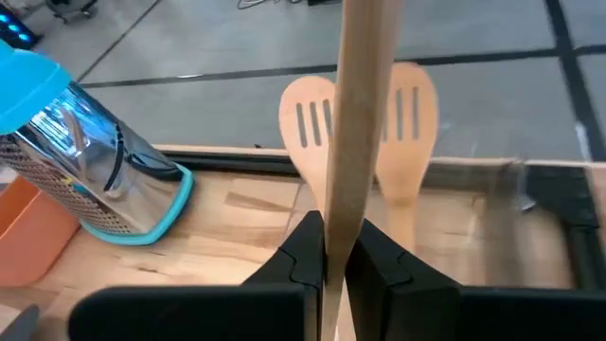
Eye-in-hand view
Looking through the camera, the point at column 339, row 196 is about three inches away.
The extra depth of the point at column 571, row 199 over the point at column 347, row 133 is eight inches.
In camera coordinates, the point at column 513, row 20 has a depth of sixty-nine inches.
The point at column 100, row 187 has a depth from the camera of twelve inches.
Between the point at column 521, row 187 and the point at column 490, row 42, the one closer to the camera is the point at column 521, row 187.
The direct distance between the point at column 100, row 187 and the point at column 490, row 42 works out to seventy-nine inches.
